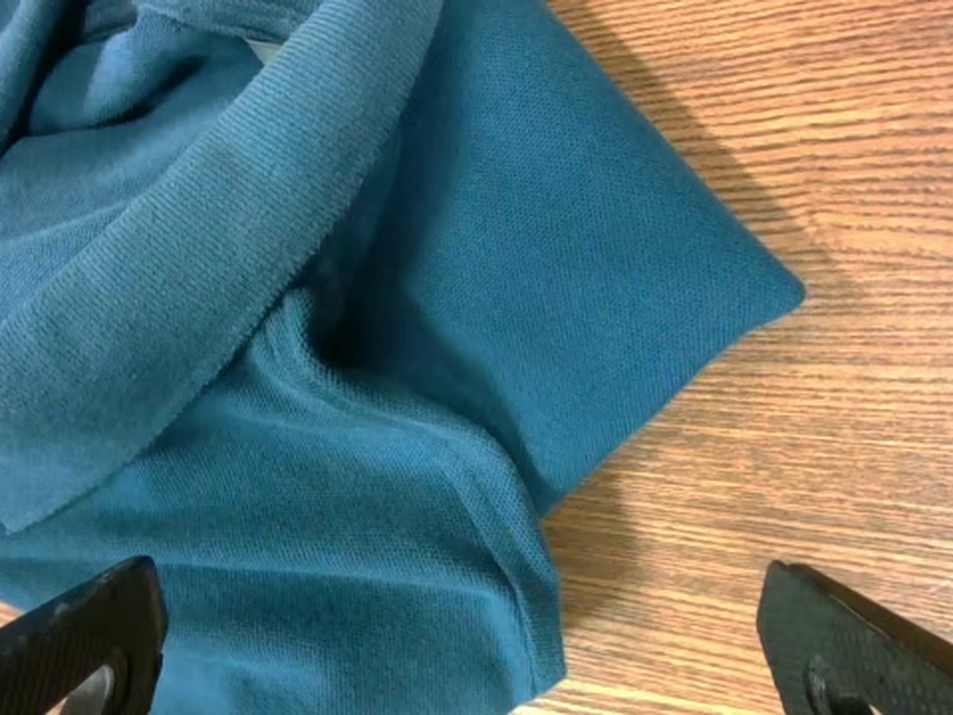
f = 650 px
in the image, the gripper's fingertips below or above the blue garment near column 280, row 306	below
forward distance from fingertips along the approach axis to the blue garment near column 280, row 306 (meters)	0.090
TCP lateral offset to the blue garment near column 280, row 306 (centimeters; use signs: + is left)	5.3
